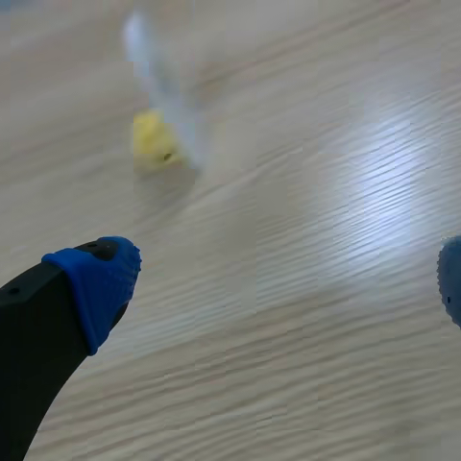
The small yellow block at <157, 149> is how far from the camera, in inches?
9.9
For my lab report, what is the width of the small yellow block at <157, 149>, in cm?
2.8
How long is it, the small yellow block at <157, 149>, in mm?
41
